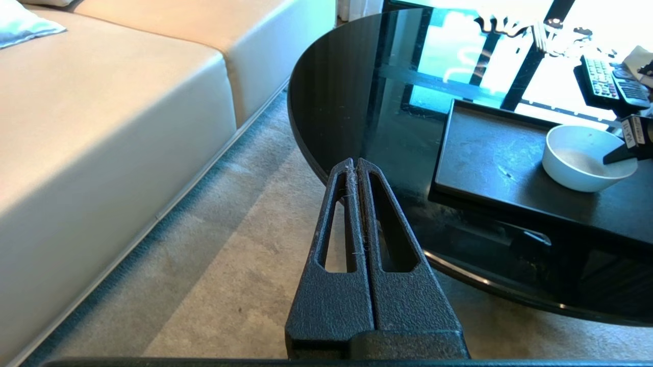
> Can you tell how far the spot at 304,191 is from the camera in cm? Tell me briefly.
The depth is 107.7 centimetres.
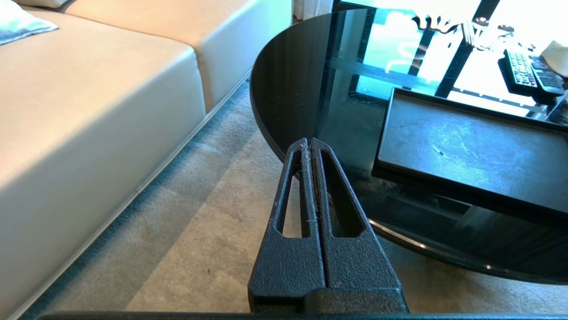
> Can you tell how far the spot at 195,217 is from the camera in cm? Tell me briefly.
The depth is 92.6 centimetres.
